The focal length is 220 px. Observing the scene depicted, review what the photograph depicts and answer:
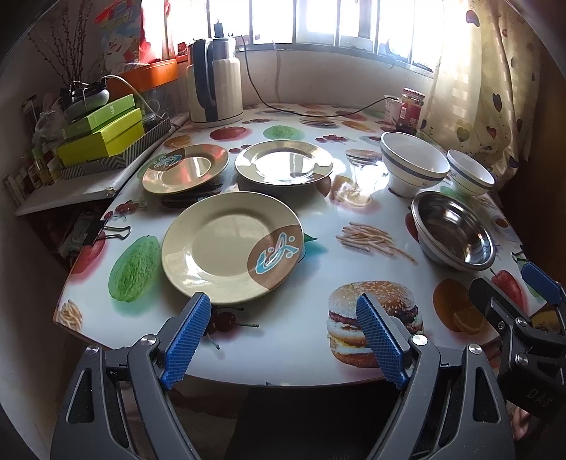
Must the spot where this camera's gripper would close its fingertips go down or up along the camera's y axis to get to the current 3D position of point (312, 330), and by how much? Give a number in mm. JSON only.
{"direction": "down", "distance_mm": 41}

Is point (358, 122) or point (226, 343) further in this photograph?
point (358, 122)

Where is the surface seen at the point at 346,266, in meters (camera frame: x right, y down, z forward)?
(0.064, 0.029, 0.207)

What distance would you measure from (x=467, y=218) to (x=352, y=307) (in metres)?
0.21

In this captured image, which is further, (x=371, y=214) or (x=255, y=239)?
(x=371, y=214)

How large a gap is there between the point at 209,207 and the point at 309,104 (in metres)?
0.60

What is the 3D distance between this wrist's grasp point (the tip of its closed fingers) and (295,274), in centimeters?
7.3

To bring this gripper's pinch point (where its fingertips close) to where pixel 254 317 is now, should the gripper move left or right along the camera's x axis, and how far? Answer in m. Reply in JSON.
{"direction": "left", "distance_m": 0.022}

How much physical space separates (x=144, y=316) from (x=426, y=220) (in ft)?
1.10

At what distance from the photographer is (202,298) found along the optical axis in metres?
0.10

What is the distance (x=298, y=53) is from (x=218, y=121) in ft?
1.23

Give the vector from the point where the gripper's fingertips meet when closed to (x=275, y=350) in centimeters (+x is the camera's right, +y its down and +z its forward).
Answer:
(-0.5, 5.3, 2.3)

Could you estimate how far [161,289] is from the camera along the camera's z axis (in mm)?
188

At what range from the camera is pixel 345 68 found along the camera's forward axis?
0.54 meters

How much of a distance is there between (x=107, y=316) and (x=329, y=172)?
0.33 metres

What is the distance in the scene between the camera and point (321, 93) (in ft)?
2.02

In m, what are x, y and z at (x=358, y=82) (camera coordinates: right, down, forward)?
(0.262, -0.530, 0.572)

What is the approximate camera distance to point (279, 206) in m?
0.25

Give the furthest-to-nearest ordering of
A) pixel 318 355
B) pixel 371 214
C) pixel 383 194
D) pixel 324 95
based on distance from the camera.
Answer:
pixel 324 95 → pixel 383 194 → pixel 371 214 → pixel 318 355

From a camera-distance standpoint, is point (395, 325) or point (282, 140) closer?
point (395, 325)

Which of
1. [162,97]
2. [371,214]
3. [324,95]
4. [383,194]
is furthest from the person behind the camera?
[324,95]

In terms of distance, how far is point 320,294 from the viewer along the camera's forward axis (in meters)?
0.19

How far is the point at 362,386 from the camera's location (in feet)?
0.46

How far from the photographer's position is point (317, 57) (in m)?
0.52

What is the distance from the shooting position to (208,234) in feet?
0.76

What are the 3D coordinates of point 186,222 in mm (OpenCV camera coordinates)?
(-109, -18, 234)

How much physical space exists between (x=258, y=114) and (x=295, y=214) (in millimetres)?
452
